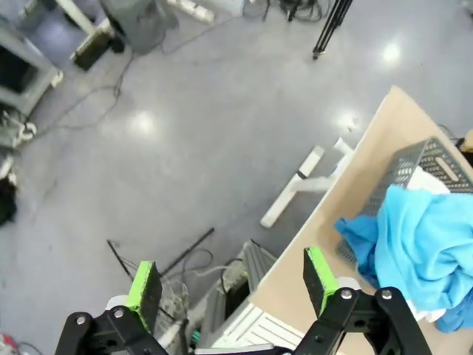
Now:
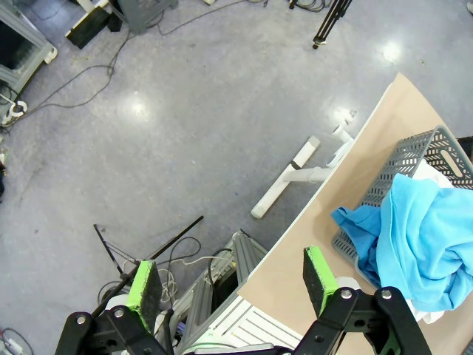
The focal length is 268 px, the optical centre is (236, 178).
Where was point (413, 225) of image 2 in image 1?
[407, 231]
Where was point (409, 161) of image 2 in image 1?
[404, 171]
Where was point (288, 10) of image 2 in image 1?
[287, 23]
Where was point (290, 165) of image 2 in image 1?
[296, 175]
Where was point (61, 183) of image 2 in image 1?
[74, 201]
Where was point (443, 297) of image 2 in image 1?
[442, 297]
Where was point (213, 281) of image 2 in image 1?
[226, 290]
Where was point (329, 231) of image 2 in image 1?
[333, 240]
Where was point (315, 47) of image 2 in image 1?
[315, 58]
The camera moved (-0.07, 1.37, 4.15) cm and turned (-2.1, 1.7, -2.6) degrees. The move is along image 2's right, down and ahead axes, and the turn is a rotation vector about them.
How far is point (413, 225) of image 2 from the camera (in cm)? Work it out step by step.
In image 1: (407, 231)
Lens distortion: too large to triangulate
Estimated depth: about 30.9 cm
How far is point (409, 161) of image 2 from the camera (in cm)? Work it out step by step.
In image 1: (404, 171)
Lens distortion: too large to triangulate
Estimated depth: about 40.0 cm
